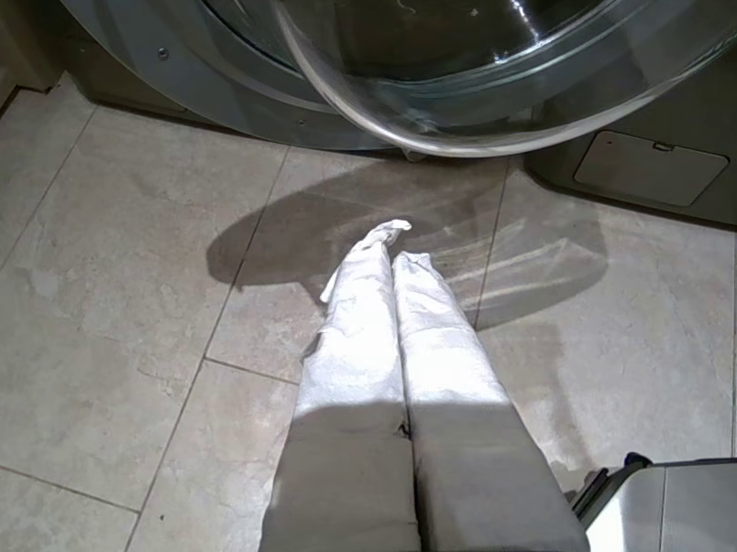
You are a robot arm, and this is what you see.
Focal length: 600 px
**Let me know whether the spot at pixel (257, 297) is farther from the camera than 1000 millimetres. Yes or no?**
no

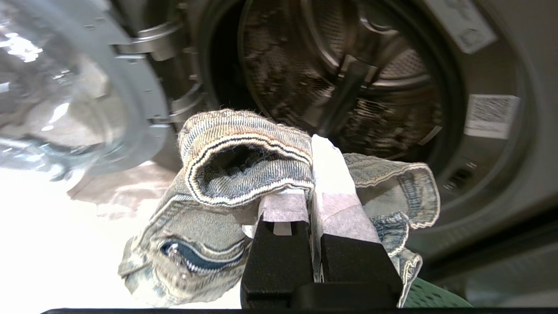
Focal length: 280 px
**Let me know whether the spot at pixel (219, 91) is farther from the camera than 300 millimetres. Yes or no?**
yes

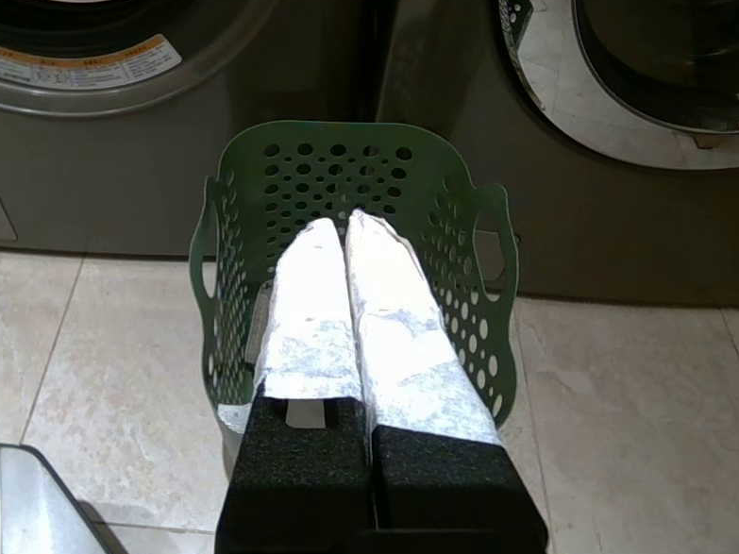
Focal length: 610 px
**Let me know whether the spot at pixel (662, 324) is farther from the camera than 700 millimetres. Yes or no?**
yes

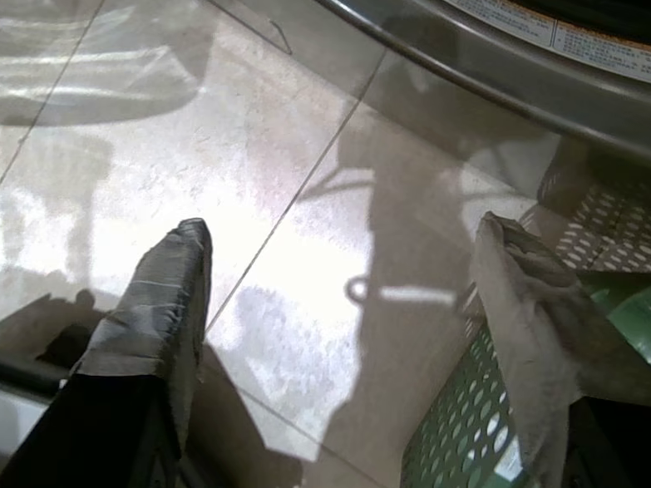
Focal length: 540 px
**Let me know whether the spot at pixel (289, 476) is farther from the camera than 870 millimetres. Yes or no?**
no

